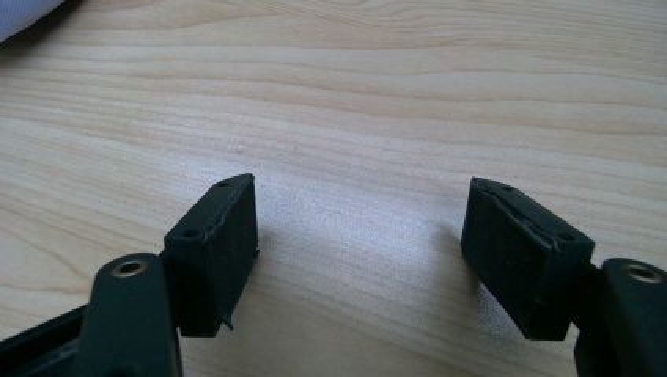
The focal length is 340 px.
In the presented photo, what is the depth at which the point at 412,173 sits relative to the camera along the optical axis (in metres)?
0.120

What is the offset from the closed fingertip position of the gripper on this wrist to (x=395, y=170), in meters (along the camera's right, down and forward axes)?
(0.013, -0.013, 0.008)

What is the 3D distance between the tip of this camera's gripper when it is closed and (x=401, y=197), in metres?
0.015

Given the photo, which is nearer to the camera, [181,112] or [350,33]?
[181,112]

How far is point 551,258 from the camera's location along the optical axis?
6.1 centimetres

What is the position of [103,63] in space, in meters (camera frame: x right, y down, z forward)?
(-0.098, -0.053, 0.144)

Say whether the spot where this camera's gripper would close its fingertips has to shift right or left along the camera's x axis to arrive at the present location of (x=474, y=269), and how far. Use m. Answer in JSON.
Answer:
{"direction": "right", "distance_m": 0.032}

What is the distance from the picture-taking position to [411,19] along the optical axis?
0.525ft

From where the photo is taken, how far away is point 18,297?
0.098 metres

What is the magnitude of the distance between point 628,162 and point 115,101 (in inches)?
7.66

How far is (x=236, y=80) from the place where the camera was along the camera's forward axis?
14.0 cm

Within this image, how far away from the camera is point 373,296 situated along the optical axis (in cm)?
9.9

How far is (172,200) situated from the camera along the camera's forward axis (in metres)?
0.113

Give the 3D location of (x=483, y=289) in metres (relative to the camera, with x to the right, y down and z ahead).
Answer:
(0.044, 0.030, 0.100)

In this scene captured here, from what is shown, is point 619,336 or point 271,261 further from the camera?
point 271,261

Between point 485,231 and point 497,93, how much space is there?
0.081 meters

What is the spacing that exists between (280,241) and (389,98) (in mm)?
72

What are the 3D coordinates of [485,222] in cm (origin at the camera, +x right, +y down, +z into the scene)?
(3.6, 0.8, 8.1)

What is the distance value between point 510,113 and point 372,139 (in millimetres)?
56

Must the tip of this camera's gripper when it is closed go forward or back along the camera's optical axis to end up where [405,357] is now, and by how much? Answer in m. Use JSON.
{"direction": "back", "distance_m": 0.021}

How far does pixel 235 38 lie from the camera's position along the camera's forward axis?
0.152m

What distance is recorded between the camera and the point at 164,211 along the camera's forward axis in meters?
0.112

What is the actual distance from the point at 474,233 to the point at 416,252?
0.078 ft

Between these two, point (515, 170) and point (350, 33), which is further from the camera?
point (350, 33)

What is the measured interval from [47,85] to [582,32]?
23.4 centimetres

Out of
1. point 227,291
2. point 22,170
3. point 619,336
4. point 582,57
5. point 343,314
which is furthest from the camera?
point 582,57

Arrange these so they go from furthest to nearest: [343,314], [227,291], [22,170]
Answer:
[22,170], [343,314], [227,291]
